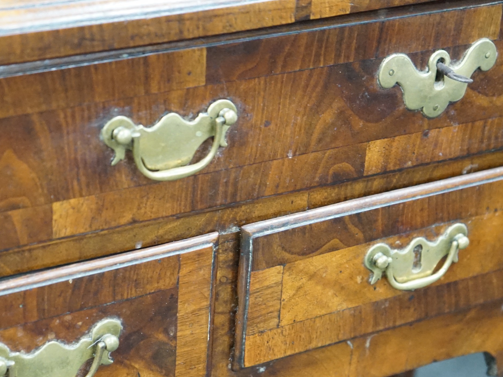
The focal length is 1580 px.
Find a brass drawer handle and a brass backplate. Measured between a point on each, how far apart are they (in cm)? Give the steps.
Brass drawer handle: pixel (48, 363), depth ≈ 88.2 cm
Brass backplate: pixel (433, 81), depth ≈ 93.5 cm
Difference across the image ≈ 27.5 cm
Depth difference = 93.5 - 88.2 = 5.3 cm
Straight-line distance = sqrt(difference across the image^2 + depth difference^2) = sqrt(27.5^2 + 5.3^2) = 28.0 cm
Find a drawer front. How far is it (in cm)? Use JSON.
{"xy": [338, 243], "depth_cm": 95.1}
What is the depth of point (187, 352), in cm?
93.1
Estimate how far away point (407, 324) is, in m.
1.007
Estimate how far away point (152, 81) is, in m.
0.852
